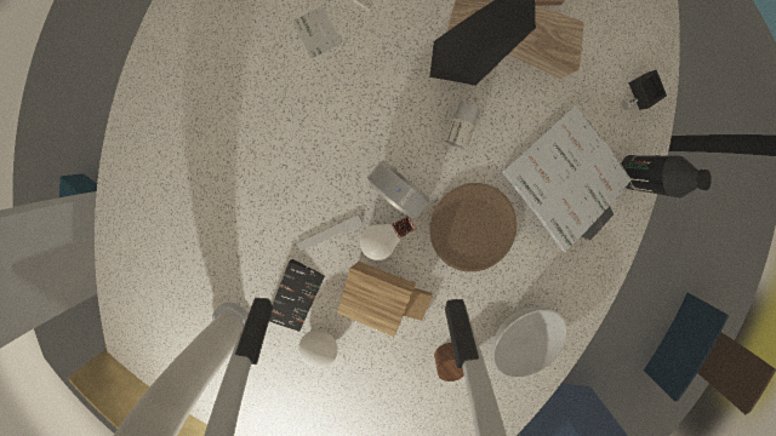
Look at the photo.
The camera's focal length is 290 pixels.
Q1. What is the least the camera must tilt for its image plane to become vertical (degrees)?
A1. around 80 degrees

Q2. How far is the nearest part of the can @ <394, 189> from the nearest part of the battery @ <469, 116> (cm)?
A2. around 8 cm

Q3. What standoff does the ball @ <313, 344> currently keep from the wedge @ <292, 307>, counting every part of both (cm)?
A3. around 2 cm

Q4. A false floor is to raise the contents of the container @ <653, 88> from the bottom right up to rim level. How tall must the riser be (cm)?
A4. around 2 cm

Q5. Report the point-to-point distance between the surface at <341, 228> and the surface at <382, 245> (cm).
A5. around 8 cm

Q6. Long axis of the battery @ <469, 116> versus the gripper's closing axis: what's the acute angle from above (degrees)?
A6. around 70 degrees

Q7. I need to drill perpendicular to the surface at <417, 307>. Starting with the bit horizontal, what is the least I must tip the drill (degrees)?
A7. around 90 degrees

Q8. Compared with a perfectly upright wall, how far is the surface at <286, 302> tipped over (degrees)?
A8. around 74 degrees

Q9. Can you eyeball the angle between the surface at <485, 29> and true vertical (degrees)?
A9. around 19 degrees

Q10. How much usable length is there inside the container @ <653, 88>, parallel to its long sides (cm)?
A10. around 7 cm

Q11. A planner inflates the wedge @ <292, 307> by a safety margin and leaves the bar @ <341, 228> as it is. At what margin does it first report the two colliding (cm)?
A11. around 2 cm

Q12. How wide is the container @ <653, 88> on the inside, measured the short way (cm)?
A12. around 4 cm

